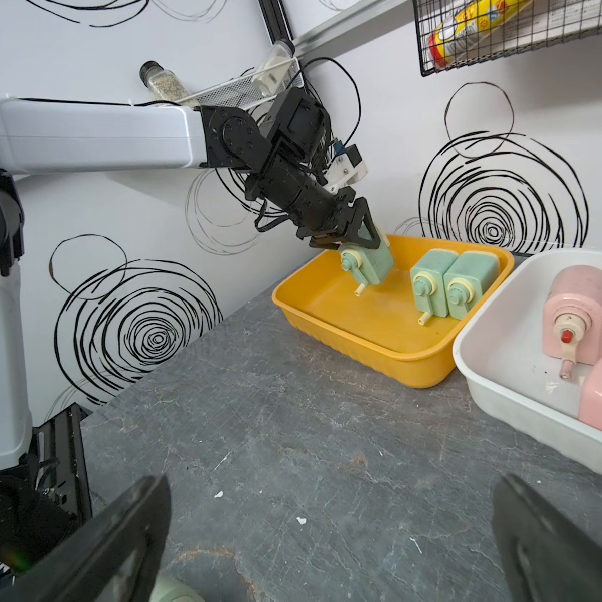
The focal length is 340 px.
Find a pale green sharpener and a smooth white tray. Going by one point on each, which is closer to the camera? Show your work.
Pale green sharpener: pixel (428, 272), depth ≈ 48.5 cm
Smooth white tray: pixel (505, 356), depth ≈ 41.2 cm
Comparison: 41.2 < 48.5
Closer to the camera: smooth white tray
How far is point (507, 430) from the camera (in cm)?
35.0
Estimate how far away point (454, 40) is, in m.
0.36
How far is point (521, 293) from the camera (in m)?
0.43
